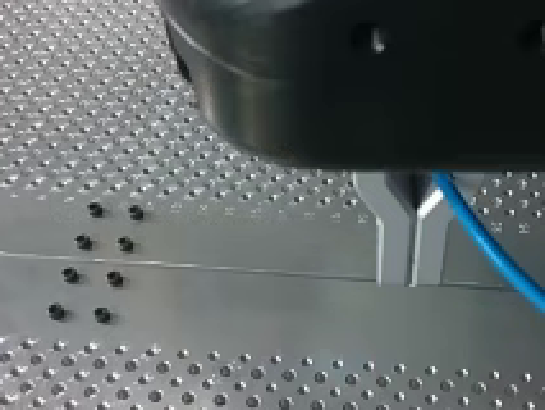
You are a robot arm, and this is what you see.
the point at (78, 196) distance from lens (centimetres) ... 60.3
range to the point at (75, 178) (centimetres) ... 61.7
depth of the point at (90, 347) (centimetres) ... 51.6
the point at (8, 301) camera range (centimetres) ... 54.1
